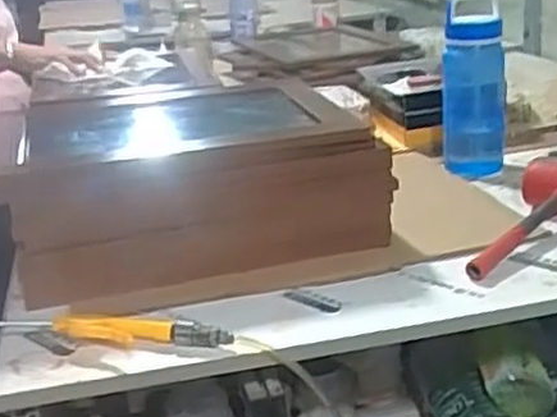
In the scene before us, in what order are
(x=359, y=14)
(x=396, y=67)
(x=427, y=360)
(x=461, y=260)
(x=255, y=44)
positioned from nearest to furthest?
(x=461, y=260) < (x=427, y=360) < (x=396, y=67) < (x=255, y=44) < (x=359, y=14)

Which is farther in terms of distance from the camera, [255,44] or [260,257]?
[255,44]

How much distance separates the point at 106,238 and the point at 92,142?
15.6 cm

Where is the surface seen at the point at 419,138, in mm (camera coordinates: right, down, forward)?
(247, -122, 1427)

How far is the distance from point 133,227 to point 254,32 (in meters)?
1.23

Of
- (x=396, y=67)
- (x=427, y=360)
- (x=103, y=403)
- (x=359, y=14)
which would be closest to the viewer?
(x=427, y=360)

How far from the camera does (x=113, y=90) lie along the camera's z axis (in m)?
1.67

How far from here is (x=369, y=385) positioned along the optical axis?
1296mm

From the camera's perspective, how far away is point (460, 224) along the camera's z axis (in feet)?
4.34

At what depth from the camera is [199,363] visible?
881 millimetres

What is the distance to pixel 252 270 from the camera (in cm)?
104.4

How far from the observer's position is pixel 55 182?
103.3 centimetres

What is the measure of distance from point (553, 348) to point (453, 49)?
1.695ft

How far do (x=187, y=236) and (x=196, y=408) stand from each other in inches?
12.89

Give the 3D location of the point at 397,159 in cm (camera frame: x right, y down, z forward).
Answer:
(20.1, -8.3, 137.8)

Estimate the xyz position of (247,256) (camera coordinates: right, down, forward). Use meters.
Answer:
(-0.040, 0.063, 1.071)

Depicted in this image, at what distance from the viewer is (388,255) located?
42.82 inches

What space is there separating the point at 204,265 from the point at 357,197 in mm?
215

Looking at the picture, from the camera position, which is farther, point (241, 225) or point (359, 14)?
point (359, 14)

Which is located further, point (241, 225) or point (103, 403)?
point (103, 403)

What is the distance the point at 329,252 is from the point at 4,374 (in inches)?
16.86

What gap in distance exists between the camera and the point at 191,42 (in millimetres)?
2047

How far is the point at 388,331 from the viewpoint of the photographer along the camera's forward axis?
35.53 inches
